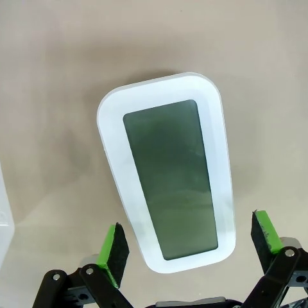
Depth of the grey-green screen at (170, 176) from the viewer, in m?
Approximately 0.135 metres.
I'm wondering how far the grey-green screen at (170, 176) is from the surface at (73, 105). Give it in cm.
Approximately 9.0 centimetres.
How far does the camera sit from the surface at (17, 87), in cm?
Approximately 15.5 centimetres.
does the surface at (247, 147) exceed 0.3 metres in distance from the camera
No.
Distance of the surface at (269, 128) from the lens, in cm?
Approximately 17.5 centimetres.
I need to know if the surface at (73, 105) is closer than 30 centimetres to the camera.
Yes.
